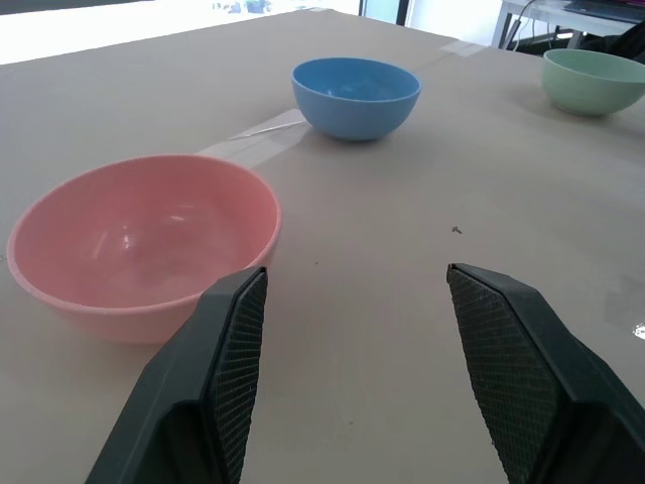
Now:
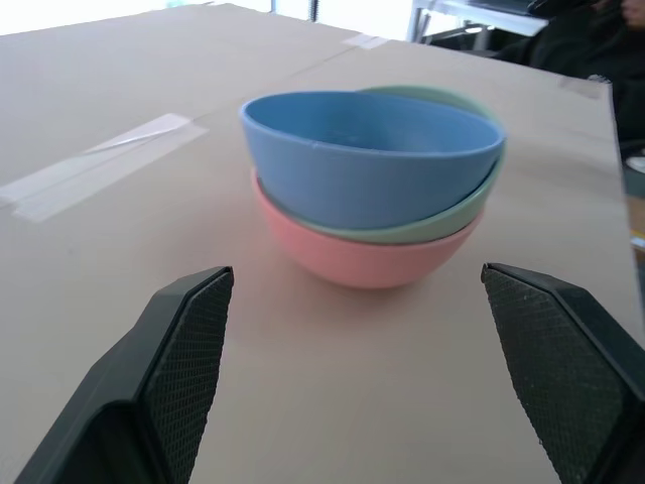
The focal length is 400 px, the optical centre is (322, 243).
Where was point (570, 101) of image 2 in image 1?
out of view
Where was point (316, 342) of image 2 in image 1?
[439, 309]
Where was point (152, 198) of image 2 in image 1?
[288, 181]
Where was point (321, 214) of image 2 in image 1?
moved
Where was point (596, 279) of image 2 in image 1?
out of view
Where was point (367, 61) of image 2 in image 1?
[464, 68]
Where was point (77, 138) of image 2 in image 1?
[218, 127]
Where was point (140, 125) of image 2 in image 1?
[268, 119]
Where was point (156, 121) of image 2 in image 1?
[281, 116]
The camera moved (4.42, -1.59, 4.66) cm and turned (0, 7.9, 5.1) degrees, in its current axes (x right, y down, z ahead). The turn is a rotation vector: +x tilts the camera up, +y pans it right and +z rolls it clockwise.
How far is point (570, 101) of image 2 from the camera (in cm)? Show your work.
Same point in image 1: out of view, so can't triangulate
Depth by eye ≈ 55.3 cm
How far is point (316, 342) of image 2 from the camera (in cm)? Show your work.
Same point in image 1: (439, 309)
Lens distortion: small
Without the rotation = (439, 309) rotated by (0, -7.9, -5.1) degrees = (386, 299)
Parallax in x = 386 - 316 = 70 px
Pixels from centre = 386 - 322 = 64 px
Depth = (focal length * move right - pixels from centre * move ahead) / parallax = (400 * 4.42 - 64 * 4.66) / 70 = (1768 - 298.24) / 70 = 1469.76 / 70 = 21.0 cm
